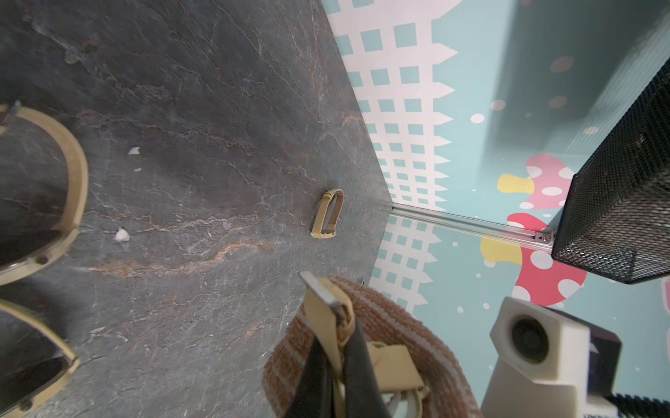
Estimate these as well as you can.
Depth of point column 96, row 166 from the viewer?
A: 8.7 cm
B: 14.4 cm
B
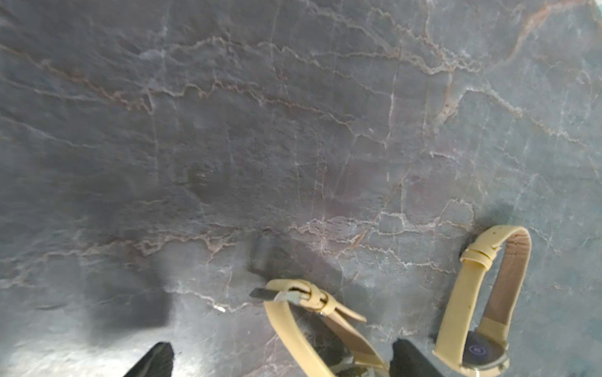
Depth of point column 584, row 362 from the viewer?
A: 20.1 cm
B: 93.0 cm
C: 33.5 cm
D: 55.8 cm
C
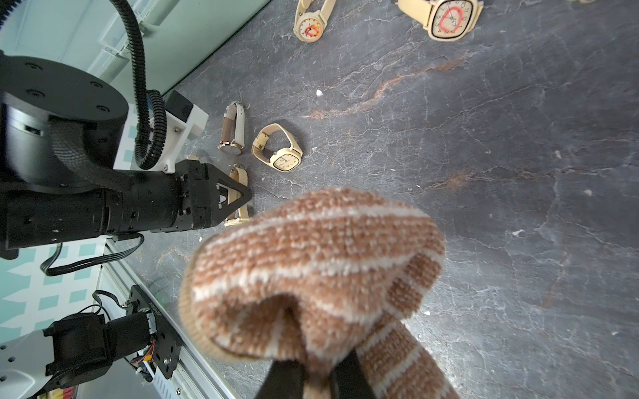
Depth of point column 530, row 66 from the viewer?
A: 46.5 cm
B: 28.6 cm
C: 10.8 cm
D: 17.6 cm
D
